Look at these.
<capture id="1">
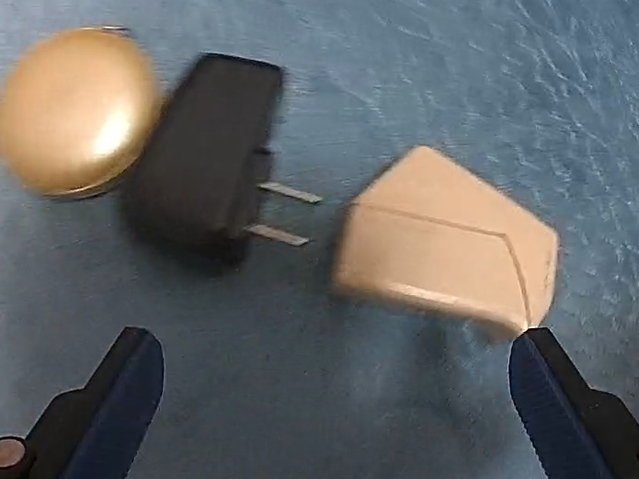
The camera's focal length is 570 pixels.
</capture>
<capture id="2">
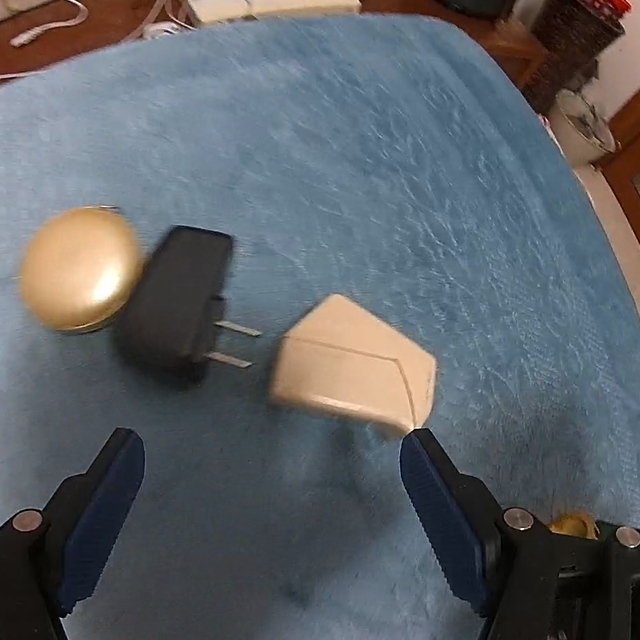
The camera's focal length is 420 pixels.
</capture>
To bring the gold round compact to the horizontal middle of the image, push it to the right.
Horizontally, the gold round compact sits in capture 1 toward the left.
